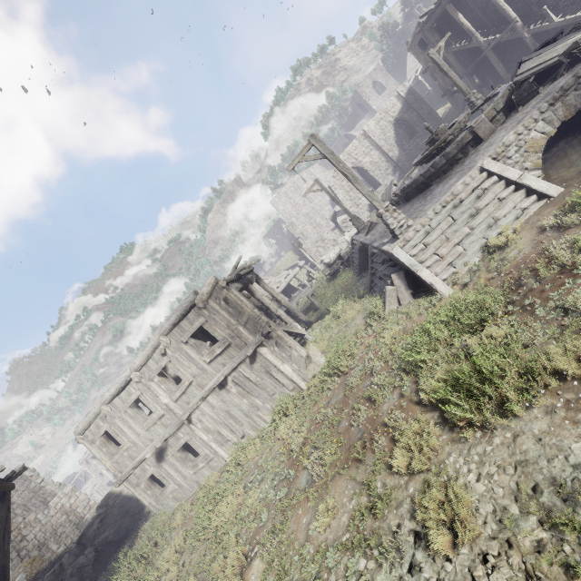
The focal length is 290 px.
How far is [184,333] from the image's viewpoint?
11227mm

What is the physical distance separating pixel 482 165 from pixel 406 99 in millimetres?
28806

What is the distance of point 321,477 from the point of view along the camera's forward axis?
6605mm

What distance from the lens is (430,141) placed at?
46.0 feet

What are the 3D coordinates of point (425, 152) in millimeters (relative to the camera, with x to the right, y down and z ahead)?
(6479, -6610, 13961)

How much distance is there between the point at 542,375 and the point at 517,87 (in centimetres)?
1202

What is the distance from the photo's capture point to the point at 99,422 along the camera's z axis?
41.4 feet

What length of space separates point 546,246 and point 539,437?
4.47 meters

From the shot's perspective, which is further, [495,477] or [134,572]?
[134,572]

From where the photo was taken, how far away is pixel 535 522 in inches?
126

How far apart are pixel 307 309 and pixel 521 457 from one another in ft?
64.7

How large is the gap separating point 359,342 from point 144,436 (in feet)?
32.6

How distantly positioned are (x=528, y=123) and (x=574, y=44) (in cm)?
314

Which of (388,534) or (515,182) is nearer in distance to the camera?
(388,534)

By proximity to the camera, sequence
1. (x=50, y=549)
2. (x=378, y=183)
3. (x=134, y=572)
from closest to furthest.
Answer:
1. (x=134, y=572)
2. (x=50, y=549)
3. (x=378, y=183)

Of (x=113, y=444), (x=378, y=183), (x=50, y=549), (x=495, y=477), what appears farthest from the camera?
(x=378, y=183)

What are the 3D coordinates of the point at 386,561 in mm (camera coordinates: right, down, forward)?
(1361, 3851, 4129)

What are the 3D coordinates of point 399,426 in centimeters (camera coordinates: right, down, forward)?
(222, 275, 588)

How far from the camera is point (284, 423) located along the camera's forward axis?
33.3 feet

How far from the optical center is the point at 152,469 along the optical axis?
12.6m

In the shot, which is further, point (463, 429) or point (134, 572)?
point (134, 572)

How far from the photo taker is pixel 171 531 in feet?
36.6

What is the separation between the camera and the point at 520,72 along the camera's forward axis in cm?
1072
